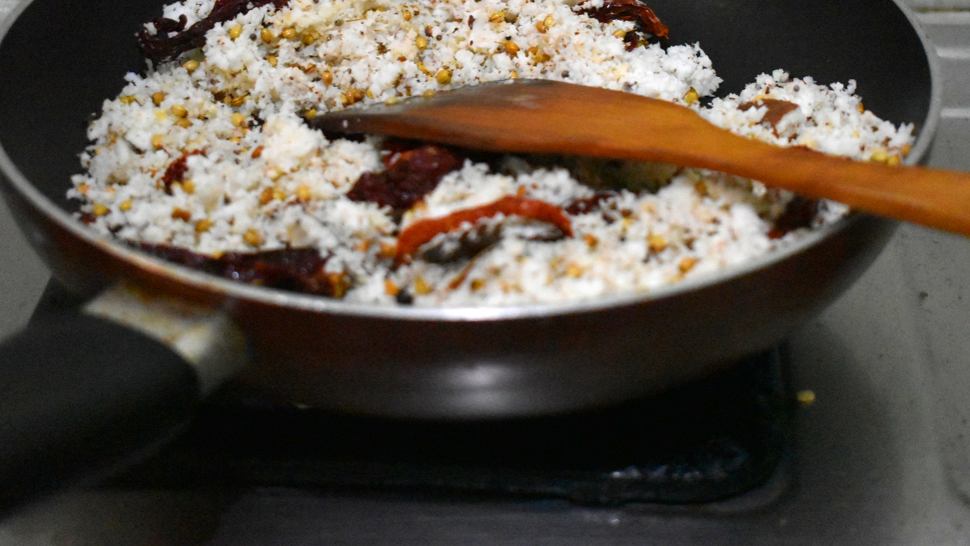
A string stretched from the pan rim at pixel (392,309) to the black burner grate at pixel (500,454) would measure 0.08 m.
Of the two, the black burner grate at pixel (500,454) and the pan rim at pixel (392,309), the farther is the black burner grate.
